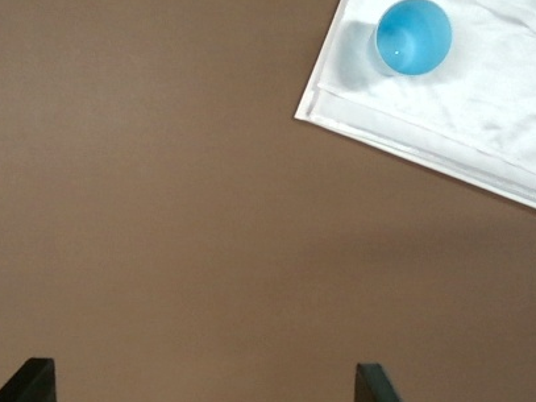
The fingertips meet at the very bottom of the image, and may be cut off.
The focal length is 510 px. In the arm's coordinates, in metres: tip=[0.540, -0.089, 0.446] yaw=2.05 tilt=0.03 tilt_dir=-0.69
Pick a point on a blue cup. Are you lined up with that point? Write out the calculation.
Blue cup: at (414, 29)
Spot straight below the gripper: (242, 208)
Gap right in the image ≈ 0.176 m
Gap up in the image ≈ 0.186 m
Image right, in the arm's axes = (cos(yaw), sin(yaw)) = (cos(2.05), sin(2.05)) = (-0.461, 0.887)
Image up, in the arm's axes = (-sin(yaw), cos(yaw)) = (-0.887, -0.461)
Move = gap right × image right + gap up × image up = 0.176 × (-0.461, 0.887) + 0.186 × (-0.887, -0.461) = (-0.246, 0.070) m
Goal = tip + move = (0.540, -0.089) + (-0.246, 0.070) = (0.294, -0.019) m
Distance to move = √((-0.246)² + 0.070²) = 0.256 m
Lined up (within 0.02 m)? 0.256 ≥ 0.02, so no
